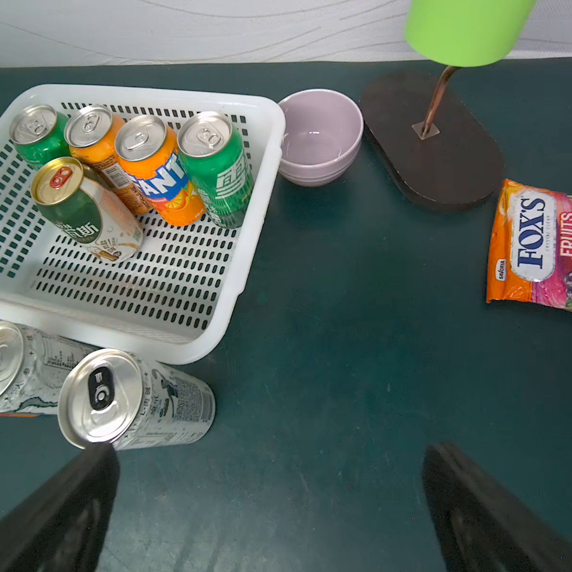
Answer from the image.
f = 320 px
If the photo is rotated 90 degrees clockwise, which ends up farther left: the white Monster can at column 131, row 402 or the bright green can at column 211, row 148?
Answer:
The white Monster can
Coming at the orange can at column 147, row 139 from the side nearest the gripper: is that from the right or left in the image?
Answer:
Right
Suppose the lens faces south horizontally: is the orange can at column 147, row 139 more to the west or east of the image centre?
Answer:
East
If the bright green can at column 211, row 148 were slid left in the camera's view with the gripper held still, would the two get closer?
Answer:
No
